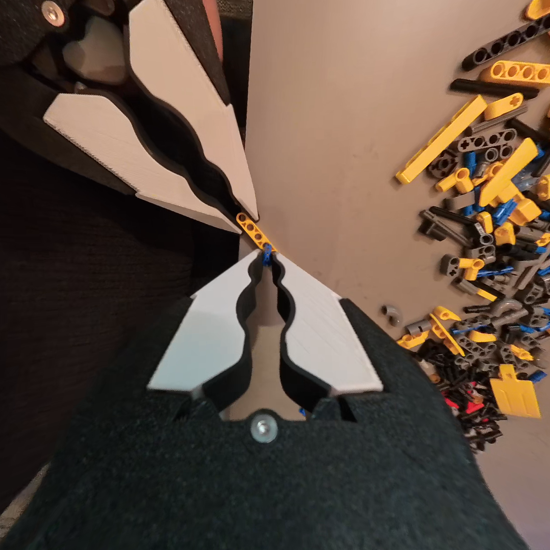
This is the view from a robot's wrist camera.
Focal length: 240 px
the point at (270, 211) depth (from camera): 0.162 metres
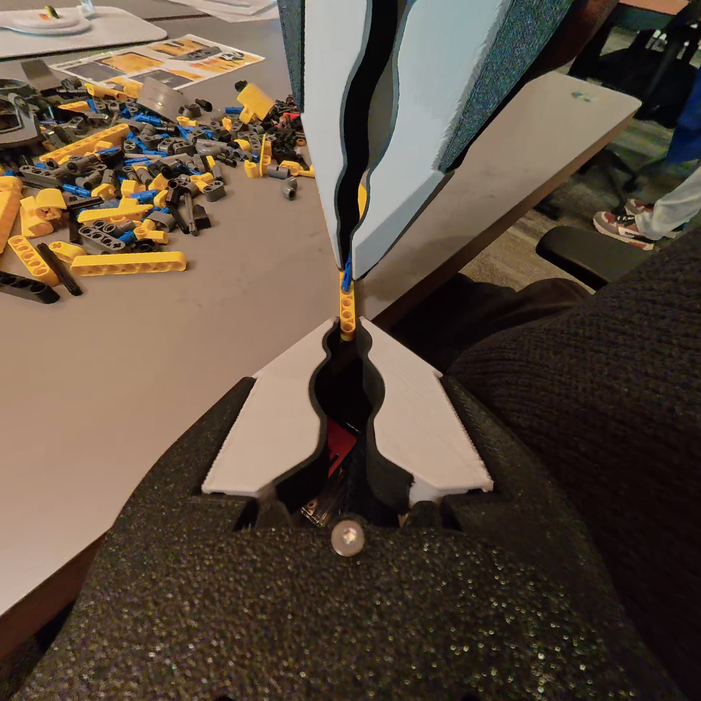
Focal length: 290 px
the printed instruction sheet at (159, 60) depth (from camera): 0.341 metres
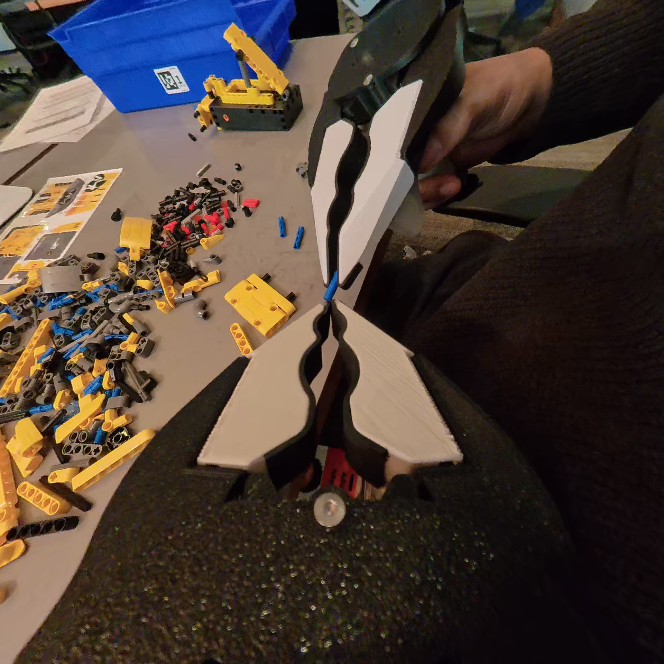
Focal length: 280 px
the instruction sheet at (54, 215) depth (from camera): 0.353 metres
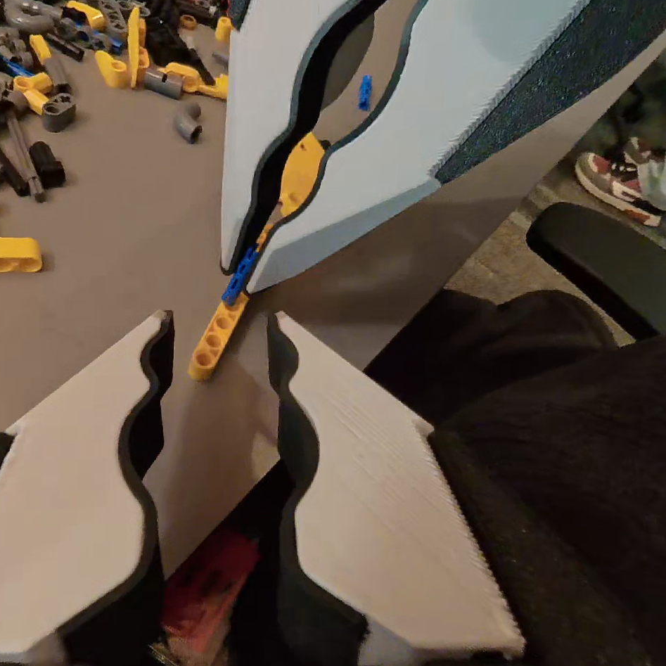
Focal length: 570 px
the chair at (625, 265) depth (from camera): 0.475 metres
